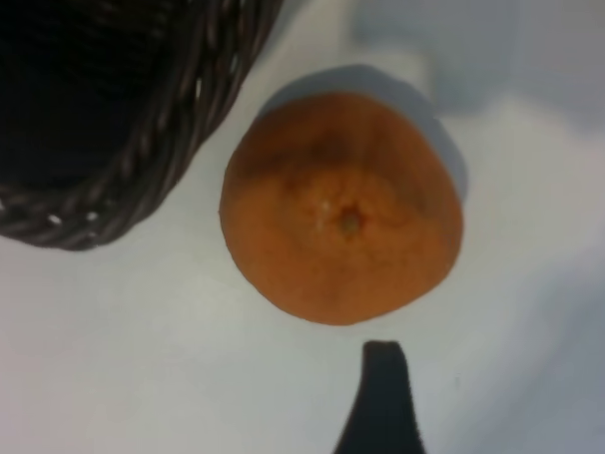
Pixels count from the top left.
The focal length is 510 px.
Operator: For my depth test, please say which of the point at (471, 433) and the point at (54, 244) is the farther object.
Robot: point at (471, 433)
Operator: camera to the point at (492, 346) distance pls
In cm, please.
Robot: 24.8
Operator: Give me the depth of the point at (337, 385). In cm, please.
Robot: 25.4
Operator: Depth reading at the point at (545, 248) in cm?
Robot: 23.7
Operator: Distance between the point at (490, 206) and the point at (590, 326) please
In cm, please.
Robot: 7.7
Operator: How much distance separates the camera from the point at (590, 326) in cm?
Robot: 24.5
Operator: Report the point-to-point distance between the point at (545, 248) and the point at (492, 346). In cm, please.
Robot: 5.3
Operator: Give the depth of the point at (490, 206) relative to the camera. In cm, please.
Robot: 23.4
